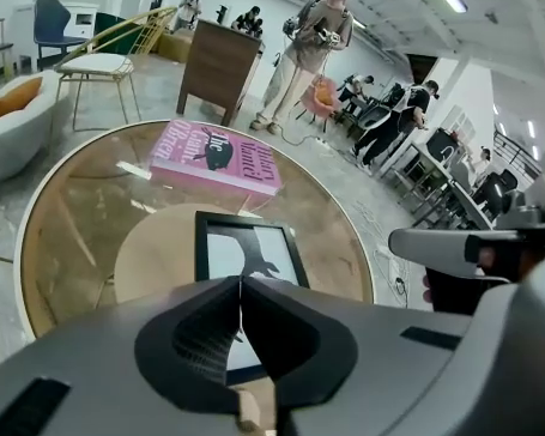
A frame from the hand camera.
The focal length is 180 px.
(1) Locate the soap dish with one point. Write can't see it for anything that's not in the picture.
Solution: can't see it
(2) Do you have the pink hardback book in sight?
Solution: Yes.
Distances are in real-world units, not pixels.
(3) Tell me how far it is between point (316, 52) and point (393, 189).
Solution: About 246 cm.
(4) From this vantage point, how far off is point (231, 111)?
Solution: About 120 cm.
